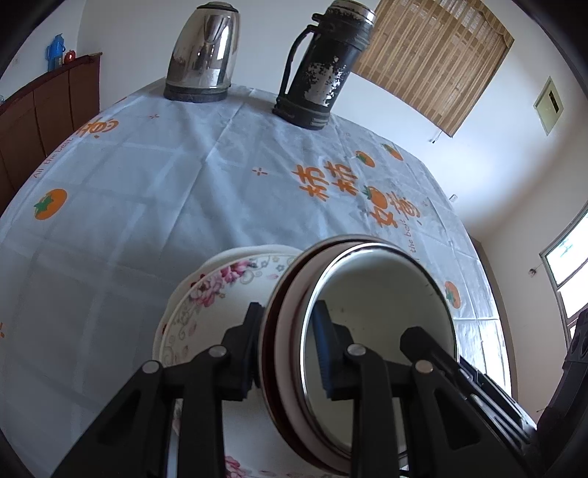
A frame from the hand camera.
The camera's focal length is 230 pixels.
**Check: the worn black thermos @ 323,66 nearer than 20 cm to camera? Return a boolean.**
false

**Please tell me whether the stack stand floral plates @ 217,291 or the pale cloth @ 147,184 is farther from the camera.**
Looks like the pale cloth.

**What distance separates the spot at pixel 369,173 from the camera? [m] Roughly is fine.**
0.43 m, roughly.

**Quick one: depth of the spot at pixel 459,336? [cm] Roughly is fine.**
26 cm or so.

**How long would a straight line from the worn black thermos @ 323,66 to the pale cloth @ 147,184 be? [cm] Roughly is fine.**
About 39 cm.

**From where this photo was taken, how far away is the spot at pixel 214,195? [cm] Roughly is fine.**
I'd say 24 cm.

